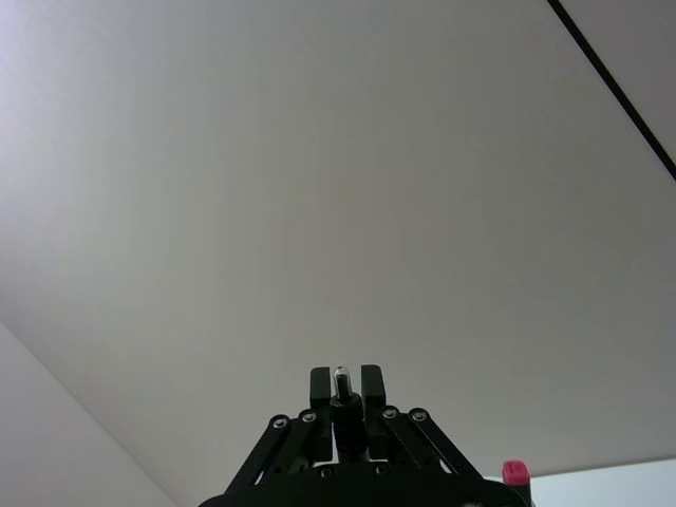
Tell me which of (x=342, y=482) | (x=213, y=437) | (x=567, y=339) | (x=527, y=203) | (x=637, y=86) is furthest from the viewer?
(x=213, y=437)

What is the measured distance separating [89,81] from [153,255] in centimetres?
18.9

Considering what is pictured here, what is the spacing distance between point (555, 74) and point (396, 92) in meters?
0.098

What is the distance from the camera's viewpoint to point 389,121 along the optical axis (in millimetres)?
299

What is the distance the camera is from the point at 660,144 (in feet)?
0.788

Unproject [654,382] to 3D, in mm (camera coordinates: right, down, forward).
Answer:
(240, 97, 310)

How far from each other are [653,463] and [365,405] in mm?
330

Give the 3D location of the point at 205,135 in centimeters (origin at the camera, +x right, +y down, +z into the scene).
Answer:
(-11.6, -10.6, 37.0)

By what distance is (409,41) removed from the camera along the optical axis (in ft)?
0.880

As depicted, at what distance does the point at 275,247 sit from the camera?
1.320 feet

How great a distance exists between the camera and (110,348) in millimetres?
634

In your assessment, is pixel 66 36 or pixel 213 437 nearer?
pixel 66 36

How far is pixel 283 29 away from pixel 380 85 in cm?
8.2

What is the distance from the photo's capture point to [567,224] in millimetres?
282

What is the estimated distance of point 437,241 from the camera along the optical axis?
329mm

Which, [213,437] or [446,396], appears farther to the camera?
[213,437]

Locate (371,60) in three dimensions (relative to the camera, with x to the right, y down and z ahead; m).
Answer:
(0.025, -0.133, 0.283)

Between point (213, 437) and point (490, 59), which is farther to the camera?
point (213, 437)

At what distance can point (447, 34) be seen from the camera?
257mm

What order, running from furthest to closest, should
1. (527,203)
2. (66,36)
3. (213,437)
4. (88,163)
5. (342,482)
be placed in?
(213,437) > (88,163) > (66,36) > (527,203) > (342,482)

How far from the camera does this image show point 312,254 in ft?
1.271

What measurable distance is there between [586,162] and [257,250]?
28.8cm

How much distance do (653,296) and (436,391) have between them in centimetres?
20.2
